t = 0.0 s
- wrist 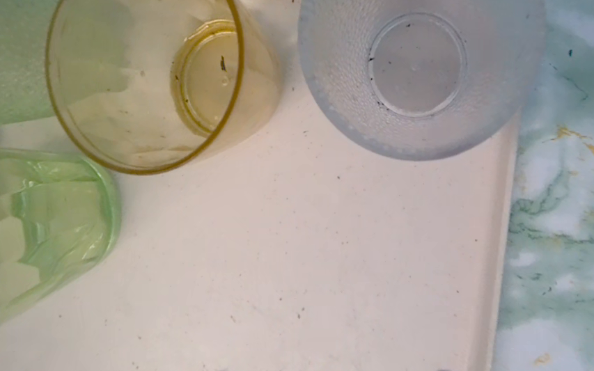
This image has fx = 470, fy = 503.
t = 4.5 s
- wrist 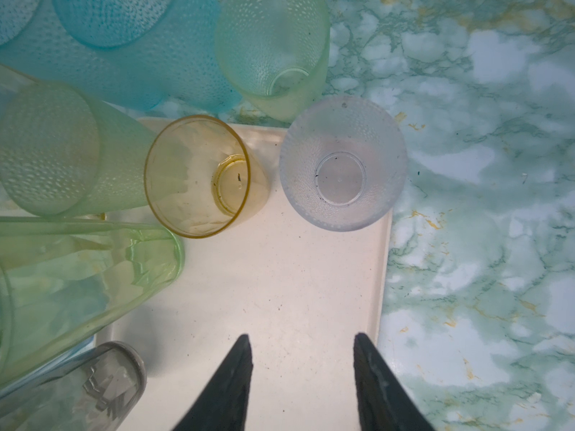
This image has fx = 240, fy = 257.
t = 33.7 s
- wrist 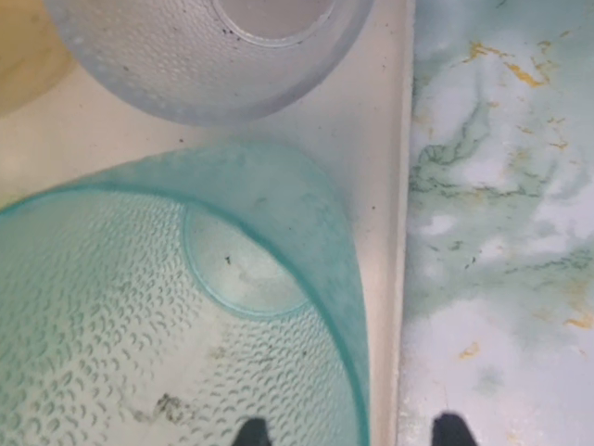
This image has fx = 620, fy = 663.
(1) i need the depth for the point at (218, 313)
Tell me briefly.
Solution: Around 0.22 m.
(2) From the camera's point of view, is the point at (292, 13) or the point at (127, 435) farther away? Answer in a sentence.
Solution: The point at (292, 13) is deeper.
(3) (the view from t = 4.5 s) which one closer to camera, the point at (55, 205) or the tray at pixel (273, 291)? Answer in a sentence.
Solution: That's the point at (55, 205).
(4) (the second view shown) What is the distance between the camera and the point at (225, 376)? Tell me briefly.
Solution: Close to 0.07 m.
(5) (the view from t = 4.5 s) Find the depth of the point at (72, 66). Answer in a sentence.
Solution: The depth is 0.17 m.
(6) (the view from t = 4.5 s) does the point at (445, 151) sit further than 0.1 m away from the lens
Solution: yes
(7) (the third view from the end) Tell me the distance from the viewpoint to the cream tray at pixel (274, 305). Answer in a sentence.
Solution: I'd say 0.24 m.
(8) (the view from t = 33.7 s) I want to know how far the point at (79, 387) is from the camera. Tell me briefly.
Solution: Close to 0.15 m.
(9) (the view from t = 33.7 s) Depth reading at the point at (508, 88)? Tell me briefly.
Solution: Around 0.20 m.
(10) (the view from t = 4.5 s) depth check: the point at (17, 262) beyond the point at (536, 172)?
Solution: no
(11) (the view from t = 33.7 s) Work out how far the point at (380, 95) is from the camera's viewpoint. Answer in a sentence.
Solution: The point at (380, 95) sits about 0.20 m away.
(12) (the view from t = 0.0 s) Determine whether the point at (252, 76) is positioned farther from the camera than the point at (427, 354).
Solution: no
